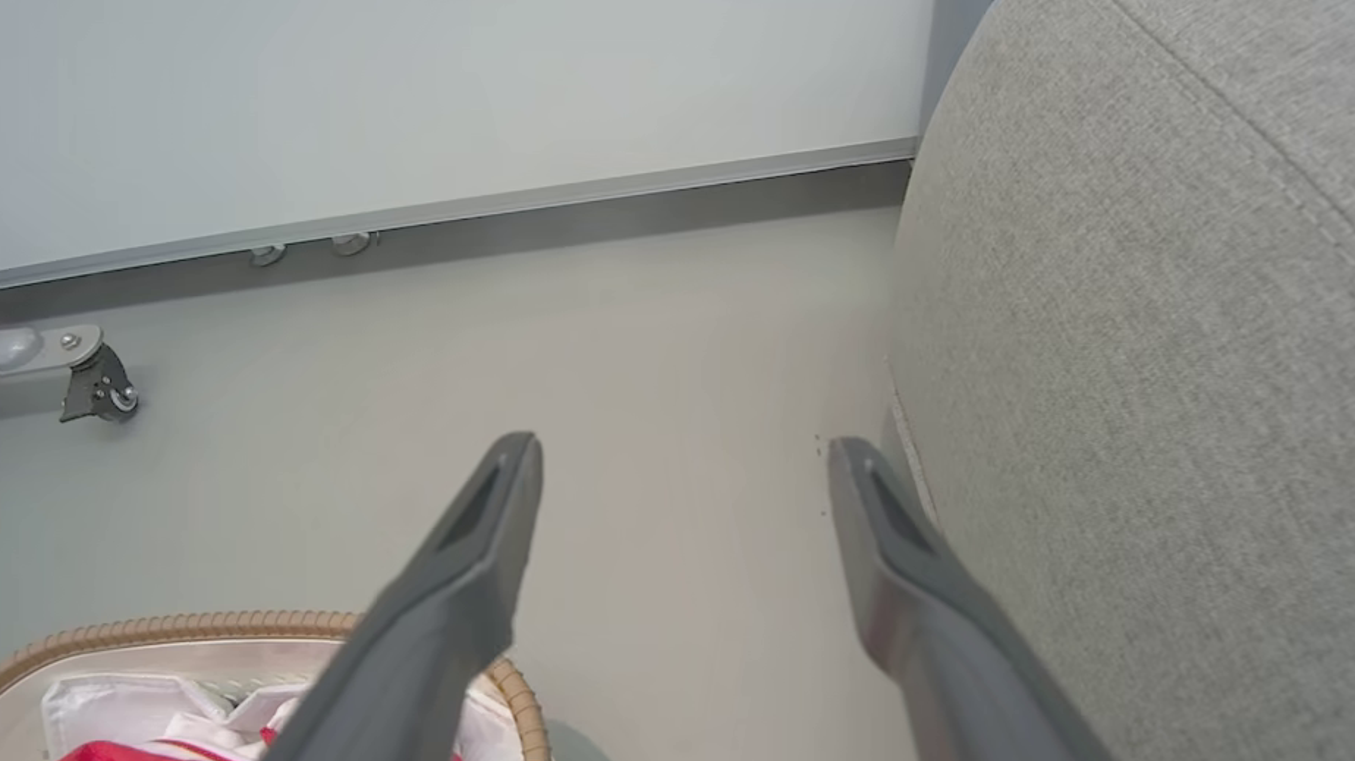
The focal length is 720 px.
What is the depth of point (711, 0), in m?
0.503
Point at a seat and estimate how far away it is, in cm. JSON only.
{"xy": [1261, 310], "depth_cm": 15.1}
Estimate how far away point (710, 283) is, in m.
0.622
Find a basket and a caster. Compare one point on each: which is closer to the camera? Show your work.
Basket: at (159, 629), depth ≈ 32.0 cm
Caster: at (87, 386), depth ≈ 58.4 cm
Depths: 32.0 < 58.4
Closer: basket
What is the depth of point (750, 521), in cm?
47.5
